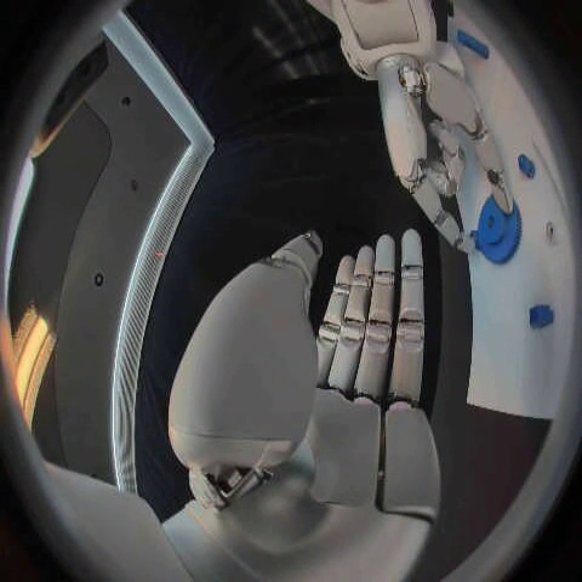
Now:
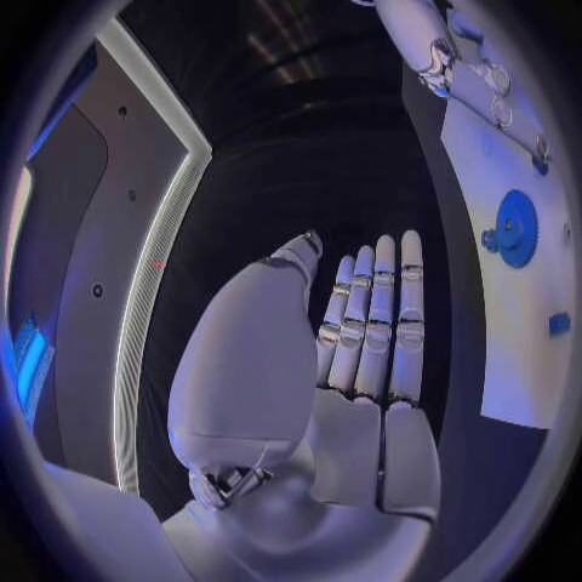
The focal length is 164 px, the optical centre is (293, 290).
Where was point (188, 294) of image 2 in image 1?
[189, 284]
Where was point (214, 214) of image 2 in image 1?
[215, 205]
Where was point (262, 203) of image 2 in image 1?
[264, 196]
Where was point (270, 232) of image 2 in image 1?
[272, 225]
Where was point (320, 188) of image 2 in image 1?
[322, 185]
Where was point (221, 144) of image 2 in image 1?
[223, 137]
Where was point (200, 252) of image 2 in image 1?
[201, 244]
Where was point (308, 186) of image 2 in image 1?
[310, 182]
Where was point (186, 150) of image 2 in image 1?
[188, 141]
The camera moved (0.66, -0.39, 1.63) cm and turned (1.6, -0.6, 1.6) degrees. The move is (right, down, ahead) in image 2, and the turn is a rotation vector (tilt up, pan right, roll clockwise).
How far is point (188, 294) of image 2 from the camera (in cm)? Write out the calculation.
Match in image 1: (189, 284)
Lens distortion: too large to triangulate
Estimated depth ≈ 81.2 cm
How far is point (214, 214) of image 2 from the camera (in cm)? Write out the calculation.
Match in image 1: (215, 205)
Lens distortion: too large to triangulate
Estimated depth ≈ 93.6 cm
